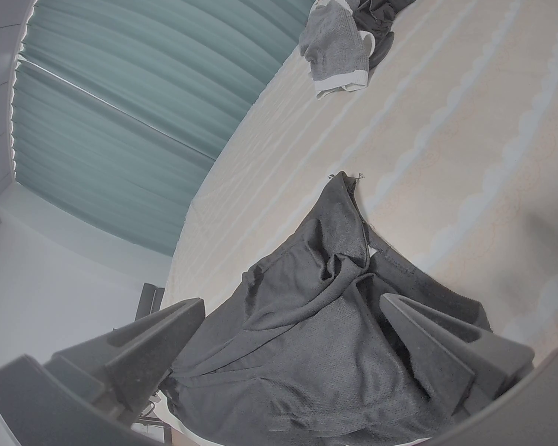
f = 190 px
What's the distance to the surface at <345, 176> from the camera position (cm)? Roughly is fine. The depth is 20 cm.
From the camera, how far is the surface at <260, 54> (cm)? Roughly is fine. The depth is 111 cm.
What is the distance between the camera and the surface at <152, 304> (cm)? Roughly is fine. It's about 199 cm away.
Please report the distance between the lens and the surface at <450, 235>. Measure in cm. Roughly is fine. Approximately 10 cm.
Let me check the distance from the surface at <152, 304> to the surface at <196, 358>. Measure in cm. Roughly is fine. ~227 cm
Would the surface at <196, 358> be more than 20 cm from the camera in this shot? Yes.
